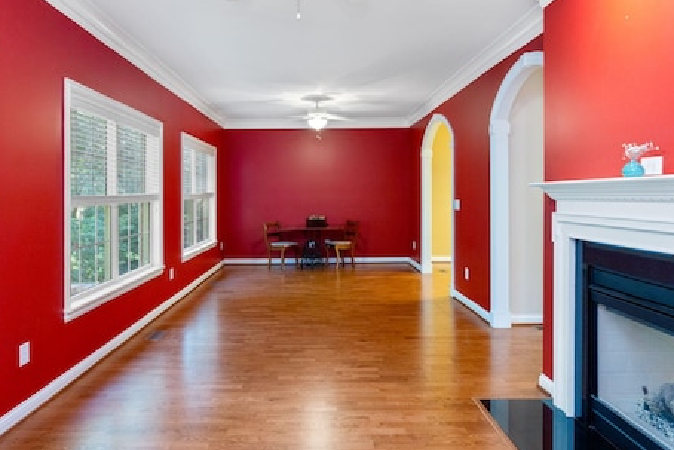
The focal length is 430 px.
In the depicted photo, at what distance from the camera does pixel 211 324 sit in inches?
169

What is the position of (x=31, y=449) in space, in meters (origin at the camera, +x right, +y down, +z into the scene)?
(-1.53, 1.12, 2.15)

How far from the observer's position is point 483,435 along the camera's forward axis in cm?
239

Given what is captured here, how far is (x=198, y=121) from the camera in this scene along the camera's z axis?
6.01 metres

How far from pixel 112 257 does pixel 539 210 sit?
13.1ft

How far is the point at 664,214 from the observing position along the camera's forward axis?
5.93ft

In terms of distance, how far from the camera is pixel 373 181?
813 cm

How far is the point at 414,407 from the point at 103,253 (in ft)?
8.85

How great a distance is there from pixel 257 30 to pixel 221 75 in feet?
4.74

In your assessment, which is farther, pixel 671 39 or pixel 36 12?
pixel 36 12

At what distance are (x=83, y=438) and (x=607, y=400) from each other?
2.72 metres

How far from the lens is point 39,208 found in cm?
254

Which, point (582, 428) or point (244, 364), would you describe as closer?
point (582, 428)

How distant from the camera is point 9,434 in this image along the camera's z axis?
2.27 m

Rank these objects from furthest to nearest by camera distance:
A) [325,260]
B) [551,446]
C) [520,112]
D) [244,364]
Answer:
[325,260], [520,112], [244,364], [551,446]

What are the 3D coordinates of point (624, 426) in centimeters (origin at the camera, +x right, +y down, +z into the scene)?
(136, 95, 219)

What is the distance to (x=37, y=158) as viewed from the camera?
251cm

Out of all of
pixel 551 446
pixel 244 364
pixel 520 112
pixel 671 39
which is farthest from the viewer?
pixel 520 112

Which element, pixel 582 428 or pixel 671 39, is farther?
pixel 582 428

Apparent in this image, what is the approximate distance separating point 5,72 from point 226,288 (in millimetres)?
4114

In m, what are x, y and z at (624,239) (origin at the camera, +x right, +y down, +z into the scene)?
(1.32, 0.06, 2.09)

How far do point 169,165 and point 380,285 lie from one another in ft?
10.6

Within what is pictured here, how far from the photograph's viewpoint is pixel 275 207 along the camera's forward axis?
8.07 meters
